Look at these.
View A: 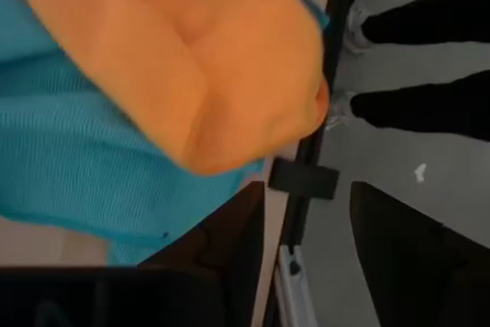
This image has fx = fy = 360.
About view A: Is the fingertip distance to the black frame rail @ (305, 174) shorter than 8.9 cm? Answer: no
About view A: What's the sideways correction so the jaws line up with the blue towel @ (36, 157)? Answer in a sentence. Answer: Laterally, the blue towel @ (36, 157) lies away from the gripper tips by 14.6 cm to the left.
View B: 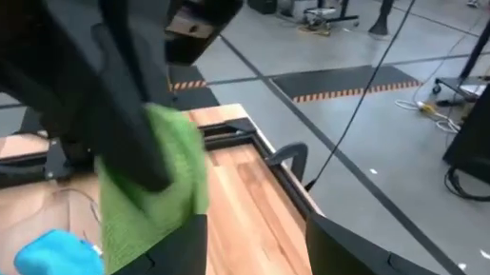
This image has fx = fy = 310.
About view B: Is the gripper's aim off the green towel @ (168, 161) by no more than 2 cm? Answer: no
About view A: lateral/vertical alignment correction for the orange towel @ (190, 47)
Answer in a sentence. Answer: Pointing the fingers straight at the orange towel @ (190, 47) calls for a shift of 6.1 cm to the left and 3.5 cm up.
